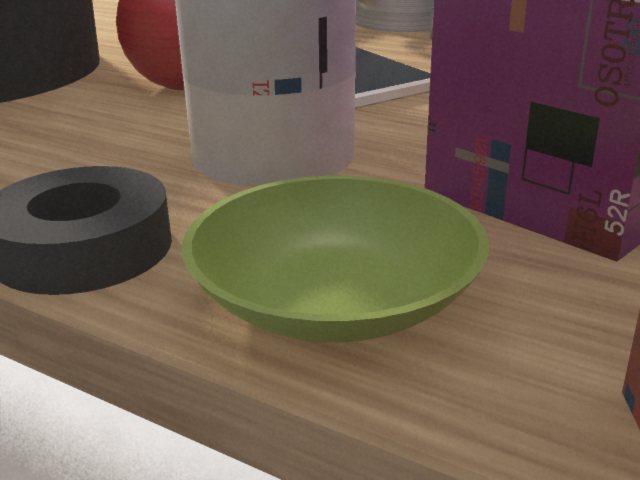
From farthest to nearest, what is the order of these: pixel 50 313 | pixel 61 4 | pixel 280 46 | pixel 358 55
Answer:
pixel 358 55, pixel 61 4, pixel 280 46, pixel 50 313

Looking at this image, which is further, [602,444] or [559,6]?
[559,6]

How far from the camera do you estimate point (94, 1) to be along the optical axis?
0.697 m

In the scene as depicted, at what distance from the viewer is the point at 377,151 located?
358mm

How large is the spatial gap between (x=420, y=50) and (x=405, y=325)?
0.353m

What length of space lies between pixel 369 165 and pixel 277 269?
10.5cm

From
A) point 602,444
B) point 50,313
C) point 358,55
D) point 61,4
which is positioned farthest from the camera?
point 358,55

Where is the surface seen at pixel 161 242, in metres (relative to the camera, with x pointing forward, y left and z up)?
(0.269, 0.056, -0.001)

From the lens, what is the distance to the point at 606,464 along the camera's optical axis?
18.0 cm

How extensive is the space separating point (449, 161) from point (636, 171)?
0.074 m

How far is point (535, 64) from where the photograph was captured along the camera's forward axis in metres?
0.259

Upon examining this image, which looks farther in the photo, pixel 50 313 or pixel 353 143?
pixel 353 143

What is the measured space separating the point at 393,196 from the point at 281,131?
68 mm

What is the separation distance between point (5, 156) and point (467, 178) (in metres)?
0.216

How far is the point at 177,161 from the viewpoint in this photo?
1.153 ft

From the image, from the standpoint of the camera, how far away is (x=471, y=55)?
276 millimetres

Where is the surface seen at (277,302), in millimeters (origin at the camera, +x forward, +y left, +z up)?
(237, 13, -19)

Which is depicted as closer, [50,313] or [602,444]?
[602,444]

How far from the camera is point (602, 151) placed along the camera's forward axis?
25.2cm

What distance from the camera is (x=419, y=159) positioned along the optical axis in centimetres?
34.9

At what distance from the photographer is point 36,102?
1.423 feet

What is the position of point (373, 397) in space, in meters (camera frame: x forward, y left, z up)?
(0.203, -0.014, -0.042)

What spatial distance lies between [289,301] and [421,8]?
383 millimetres
